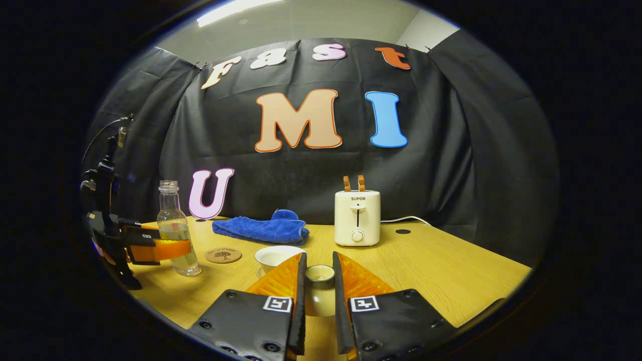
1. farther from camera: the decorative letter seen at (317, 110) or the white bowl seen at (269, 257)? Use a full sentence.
Of the decorative letter seen at (317, 110) and the white bowl seen at (269, 257), the one sitting further away is the decorative letter.
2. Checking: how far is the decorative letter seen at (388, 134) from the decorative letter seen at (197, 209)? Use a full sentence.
A straight line from the decorative letter seen at (388, 134) to the decorative letter seen at (197, 209) would be 105.9 centimeters long.
